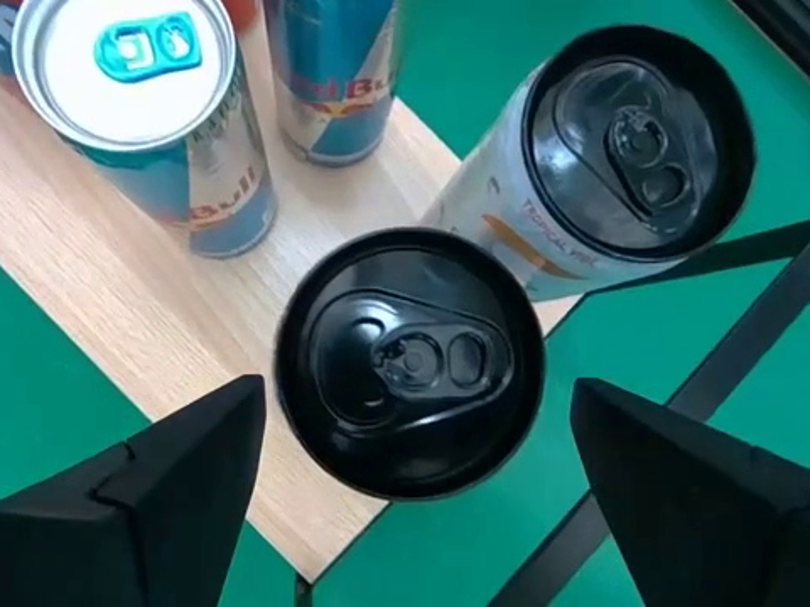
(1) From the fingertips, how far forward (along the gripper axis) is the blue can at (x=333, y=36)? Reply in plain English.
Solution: 0.087 metres more.
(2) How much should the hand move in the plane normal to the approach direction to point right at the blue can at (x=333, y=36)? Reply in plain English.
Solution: Move the gripper 0.022 metres to the left and 0.074 metres up.
